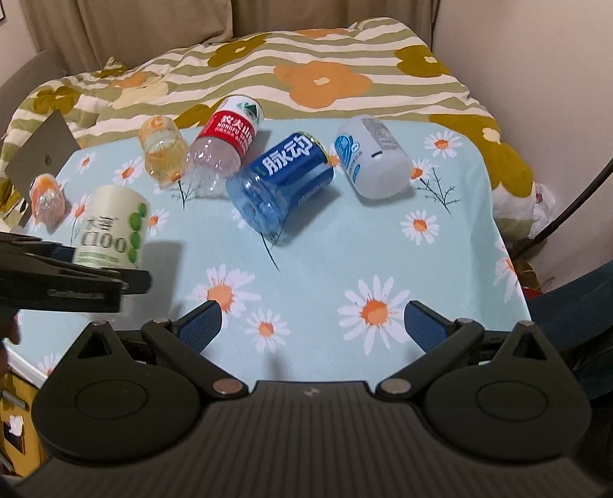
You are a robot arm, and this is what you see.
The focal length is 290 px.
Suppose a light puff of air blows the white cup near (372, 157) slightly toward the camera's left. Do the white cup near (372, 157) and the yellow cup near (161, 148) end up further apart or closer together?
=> closer together
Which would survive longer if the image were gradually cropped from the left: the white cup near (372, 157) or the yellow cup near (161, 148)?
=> the white cup
